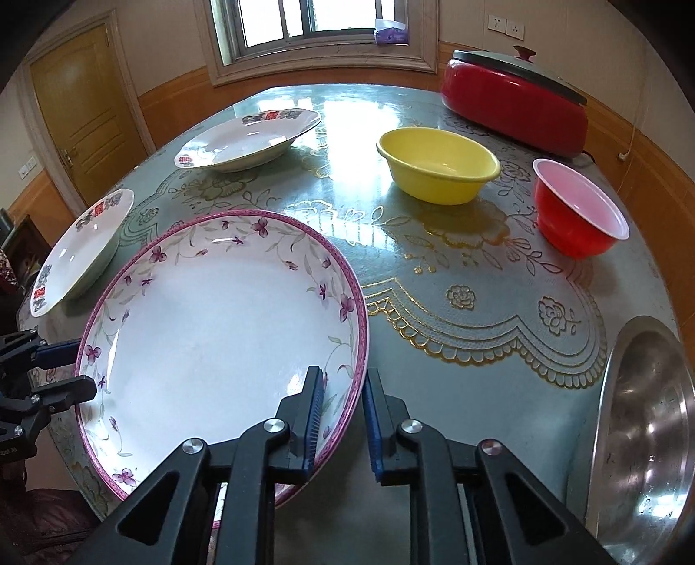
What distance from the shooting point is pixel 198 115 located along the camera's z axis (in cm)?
141.8

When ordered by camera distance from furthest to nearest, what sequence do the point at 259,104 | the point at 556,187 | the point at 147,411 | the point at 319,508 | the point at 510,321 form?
the point at 259,104
the point at 556,187
the point at 510,321
the point at 147,411
the point at 319,508

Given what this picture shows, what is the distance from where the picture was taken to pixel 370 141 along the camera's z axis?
31.4 centimetres

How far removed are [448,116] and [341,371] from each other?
0.53m

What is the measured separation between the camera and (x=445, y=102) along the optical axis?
1.282ft

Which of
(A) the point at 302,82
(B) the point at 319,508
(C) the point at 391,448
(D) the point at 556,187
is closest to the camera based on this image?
(C) the point at 391,448

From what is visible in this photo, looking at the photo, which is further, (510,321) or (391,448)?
(510,321)

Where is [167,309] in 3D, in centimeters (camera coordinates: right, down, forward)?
(-12.8, 0.4, 16.7)

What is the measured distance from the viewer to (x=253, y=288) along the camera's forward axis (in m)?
0.17

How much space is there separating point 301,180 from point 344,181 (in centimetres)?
4.7

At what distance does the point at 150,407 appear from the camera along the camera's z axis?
127 mm

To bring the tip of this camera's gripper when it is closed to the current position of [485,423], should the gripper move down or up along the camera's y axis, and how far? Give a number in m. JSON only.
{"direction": "down", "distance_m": 0.029}

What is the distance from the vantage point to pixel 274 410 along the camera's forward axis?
0.13m

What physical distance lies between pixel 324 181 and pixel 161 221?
19.4cm

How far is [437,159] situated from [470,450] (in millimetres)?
279

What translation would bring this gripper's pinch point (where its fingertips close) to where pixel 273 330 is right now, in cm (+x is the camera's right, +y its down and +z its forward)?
(-4.2, -2.1, 2.4)

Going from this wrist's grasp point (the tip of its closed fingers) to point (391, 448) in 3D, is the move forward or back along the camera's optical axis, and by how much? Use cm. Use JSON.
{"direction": "back", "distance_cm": 5.8}

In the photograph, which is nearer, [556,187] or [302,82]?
[556,187]

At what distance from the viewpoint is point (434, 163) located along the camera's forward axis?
25.1 centimetres

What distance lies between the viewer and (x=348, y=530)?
9.7 centimetres

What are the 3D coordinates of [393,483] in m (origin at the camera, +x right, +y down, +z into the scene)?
(0.015, 0.052, 0.065)

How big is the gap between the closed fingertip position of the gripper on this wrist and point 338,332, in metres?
0.03

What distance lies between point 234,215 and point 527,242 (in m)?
0.25

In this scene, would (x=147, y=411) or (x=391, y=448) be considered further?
(x=147, y=411)

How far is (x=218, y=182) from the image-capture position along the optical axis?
0.28 metres

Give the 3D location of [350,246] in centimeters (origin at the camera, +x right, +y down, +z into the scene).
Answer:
(0.6, -4.4, 20.0)

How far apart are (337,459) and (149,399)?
12.2 cm
